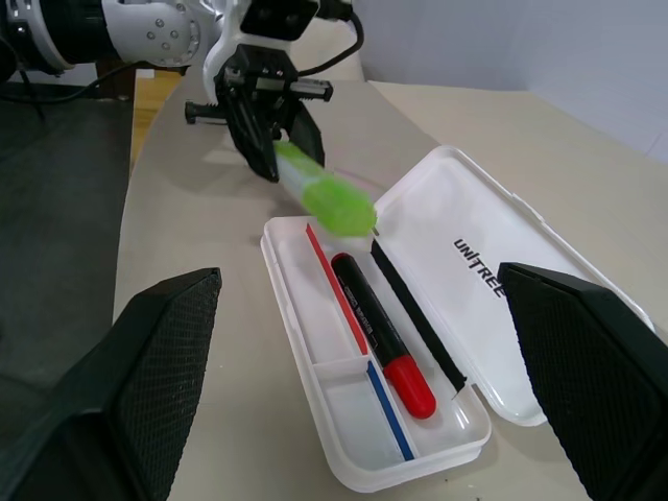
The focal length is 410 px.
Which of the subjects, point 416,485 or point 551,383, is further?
point 416,485

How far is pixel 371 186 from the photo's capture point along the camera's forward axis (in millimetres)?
444

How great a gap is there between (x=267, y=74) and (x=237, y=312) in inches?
6.50

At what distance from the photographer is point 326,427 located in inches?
8.63

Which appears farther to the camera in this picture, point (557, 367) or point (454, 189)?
point (454, 189)

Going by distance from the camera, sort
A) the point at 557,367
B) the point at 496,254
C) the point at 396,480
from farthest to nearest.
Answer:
the point at 496,254
the point at 396,480
the point at 557,367

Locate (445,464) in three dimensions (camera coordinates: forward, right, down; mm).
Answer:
(215, 62, 113)

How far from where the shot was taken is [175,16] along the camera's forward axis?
29.4 cm

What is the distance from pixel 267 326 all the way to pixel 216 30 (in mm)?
215

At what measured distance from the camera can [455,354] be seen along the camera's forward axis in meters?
0.264

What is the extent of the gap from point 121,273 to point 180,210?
8.6 cm

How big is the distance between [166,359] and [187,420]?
0.058ft

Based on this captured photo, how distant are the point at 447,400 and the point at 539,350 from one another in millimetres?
180

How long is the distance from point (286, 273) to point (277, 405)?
0.346 ft

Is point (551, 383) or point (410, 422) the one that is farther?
point (410, 422)

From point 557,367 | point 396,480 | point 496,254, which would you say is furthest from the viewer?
point 496,254

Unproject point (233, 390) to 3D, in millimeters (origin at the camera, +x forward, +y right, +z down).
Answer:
(232, -53, 80)

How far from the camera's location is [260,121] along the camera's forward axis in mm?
283

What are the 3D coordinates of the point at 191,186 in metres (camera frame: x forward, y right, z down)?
(0.383, -0.127, -0.059)

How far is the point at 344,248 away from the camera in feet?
1.101

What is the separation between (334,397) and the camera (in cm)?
23.8

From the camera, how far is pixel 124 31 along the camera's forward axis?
0.296 metres

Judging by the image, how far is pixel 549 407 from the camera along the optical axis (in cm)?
8.0
